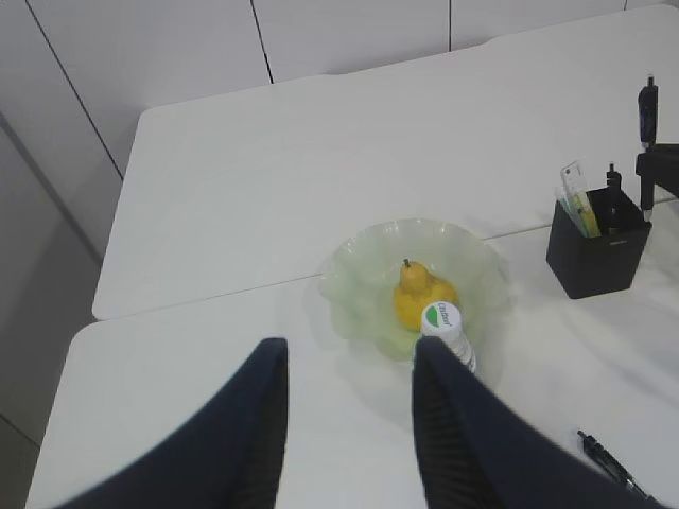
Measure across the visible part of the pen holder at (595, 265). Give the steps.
Real size ≈ 12.4 cm
Edge pixels: (588, 296), (607, 191)
Apparent size = √((607 - 588)² + (296 - 191)²) = 107 px
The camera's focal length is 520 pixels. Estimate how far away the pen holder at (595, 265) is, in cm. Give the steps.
Distance from the camera = focal length · real size / apparent size = 520 · 12.4 / 107 = 60.3 cm
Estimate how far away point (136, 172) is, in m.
0.976
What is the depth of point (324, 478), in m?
0.513
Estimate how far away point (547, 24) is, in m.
1.157
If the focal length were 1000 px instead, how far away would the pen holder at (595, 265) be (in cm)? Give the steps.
Distance from the camera = focal length · real size / apparent size = 1000 · 12.4 / 107 = 115.9 cm
